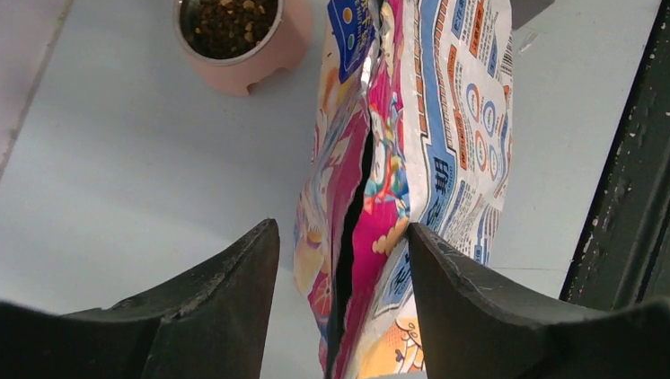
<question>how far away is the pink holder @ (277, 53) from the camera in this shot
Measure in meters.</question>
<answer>0.431 meters</answer>
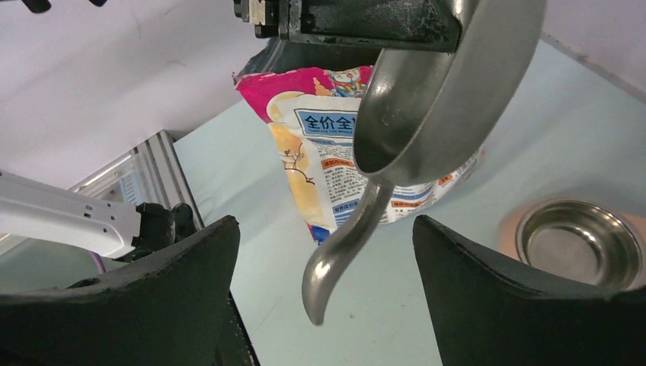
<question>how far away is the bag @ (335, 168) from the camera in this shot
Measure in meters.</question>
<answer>0.390 meters</answer>
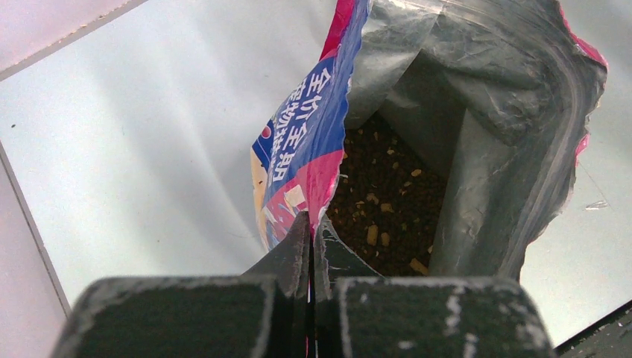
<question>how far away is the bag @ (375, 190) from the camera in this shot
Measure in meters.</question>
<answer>0.355 meters</answer>
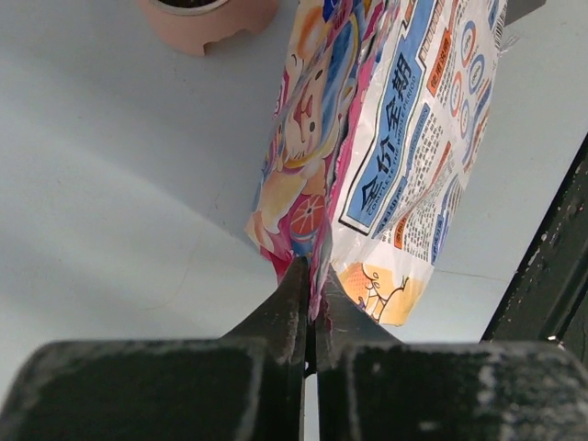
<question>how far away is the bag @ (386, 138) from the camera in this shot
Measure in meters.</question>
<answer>0.153 meters</answer>
